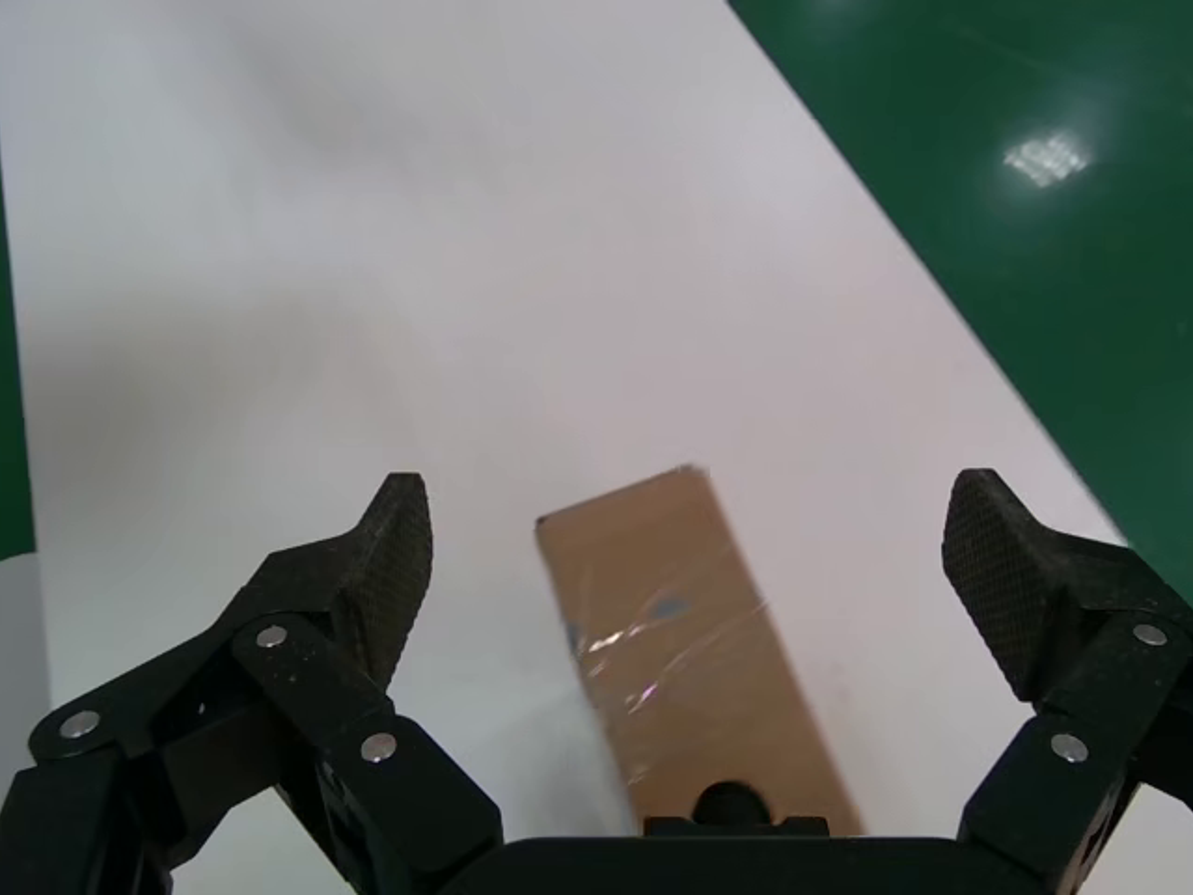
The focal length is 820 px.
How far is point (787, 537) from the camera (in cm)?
49.2
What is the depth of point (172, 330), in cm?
55.0
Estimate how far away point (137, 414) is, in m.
0.52
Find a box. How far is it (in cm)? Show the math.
Location: (685, 634)
Edge pixels: (598, 719), (779, 640)
Size in the image = √((779 − 598)² + (719 − 640)²) = 197 px
True size ≈ 5.0 cm
Depth = focal length × true size ÷ size in the image = 820 × 5.0 ÷ 197 = 20.8 cm
